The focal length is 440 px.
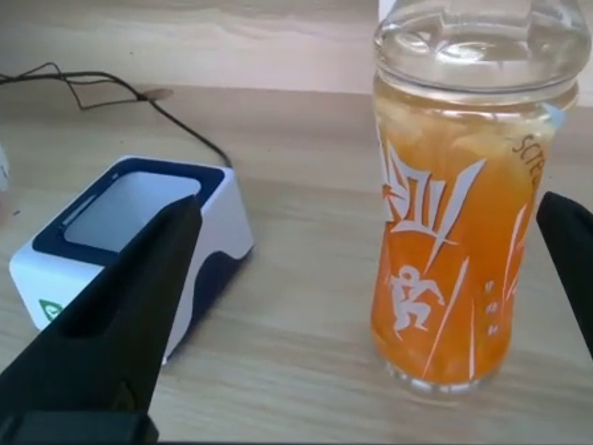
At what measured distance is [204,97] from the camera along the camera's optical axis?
0.579 m

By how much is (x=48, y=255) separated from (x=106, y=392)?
0.203 m

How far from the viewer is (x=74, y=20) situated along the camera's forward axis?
2.072ft

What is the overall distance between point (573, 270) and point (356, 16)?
447mm

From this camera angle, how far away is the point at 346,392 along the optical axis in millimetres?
219

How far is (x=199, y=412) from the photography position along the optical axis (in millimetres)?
223

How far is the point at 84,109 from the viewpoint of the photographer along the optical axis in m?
0.596

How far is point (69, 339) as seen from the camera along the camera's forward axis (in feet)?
0.256

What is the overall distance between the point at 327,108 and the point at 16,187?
0.329 m

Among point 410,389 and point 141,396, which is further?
point 410,389

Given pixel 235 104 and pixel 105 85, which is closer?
pixel 235 104

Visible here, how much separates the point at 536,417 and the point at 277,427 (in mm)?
126

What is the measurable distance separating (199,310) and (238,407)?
64 millimetres

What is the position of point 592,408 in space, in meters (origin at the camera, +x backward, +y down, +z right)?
(-0.194, 0.091, 0.144)

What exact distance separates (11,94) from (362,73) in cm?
51.9

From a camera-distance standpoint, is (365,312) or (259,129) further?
(259,129)

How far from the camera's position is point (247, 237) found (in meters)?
0.302

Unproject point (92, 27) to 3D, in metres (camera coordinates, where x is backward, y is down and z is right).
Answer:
(-0.629, -0.273, -0.284)

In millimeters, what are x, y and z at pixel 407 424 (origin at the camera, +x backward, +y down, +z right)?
(-202, 98, 54)

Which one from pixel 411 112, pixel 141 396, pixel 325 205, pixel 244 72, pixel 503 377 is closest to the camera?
pixel 141 396

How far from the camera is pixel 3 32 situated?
27.15 inches

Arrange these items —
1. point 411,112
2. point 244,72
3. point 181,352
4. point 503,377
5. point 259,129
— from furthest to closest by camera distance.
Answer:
1. point 244,72
2. point 259,129
3. point 181,352
4. point 503,377
5. point 411,112

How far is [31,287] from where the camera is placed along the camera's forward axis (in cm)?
25.0
